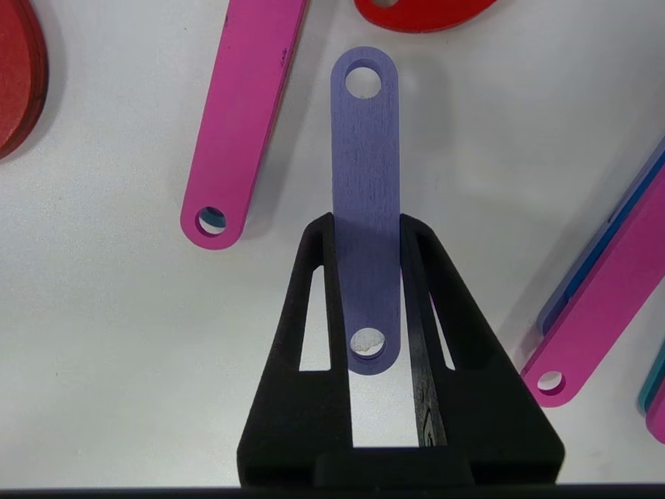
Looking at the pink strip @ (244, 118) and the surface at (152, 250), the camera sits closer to the pink strip @ (244, 118).
